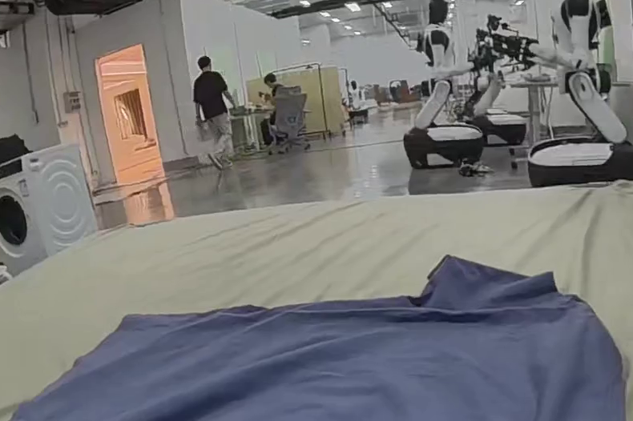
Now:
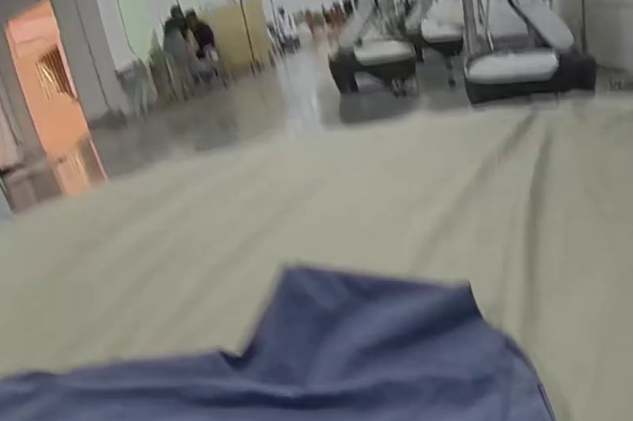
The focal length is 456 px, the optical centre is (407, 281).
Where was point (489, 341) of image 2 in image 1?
[564, 297]
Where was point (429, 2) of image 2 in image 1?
[497, 90]
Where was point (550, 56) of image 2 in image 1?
[605, 147]
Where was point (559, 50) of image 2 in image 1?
[613, 142]
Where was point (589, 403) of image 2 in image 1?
[617, 326]
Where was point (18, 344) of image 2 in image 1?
[215, 296]
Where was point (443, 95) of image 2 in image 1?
[505, 176]
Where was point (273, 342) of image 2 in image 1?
[441, 291]
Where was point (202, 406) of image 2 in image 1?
[397, 322]
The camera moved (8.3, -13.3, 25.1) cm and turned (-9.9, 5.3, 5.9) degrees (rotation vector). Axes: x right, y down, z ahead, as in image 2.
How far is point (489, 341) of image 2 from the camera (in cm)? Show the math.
In image 1: (564, 297)
Lens distortion: small
With the camera's turn undone = (564, 297) rotated by (9.9, -5.3, -5.9) degrees = (516, 205)
Parallax in y = 205 − 341 = -136 px
Pixels from centre = 205 − 281 = -76 px
Depth = (focal length × move down − pixels from centre × move ahead) ÷ parallax = (456 × (-13.3) − (-76) × 25.1) ÷ (-136) = (-6064.8 − (-1907.6)) ÷ (-136) = -4157.2 ÷ (-136) = 30.6 cm
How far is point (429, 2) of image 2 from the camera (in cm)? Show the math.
In image 1: (497, 90)
Lens distortion: too large to triangulate
Depth ≈ 433.4 cm
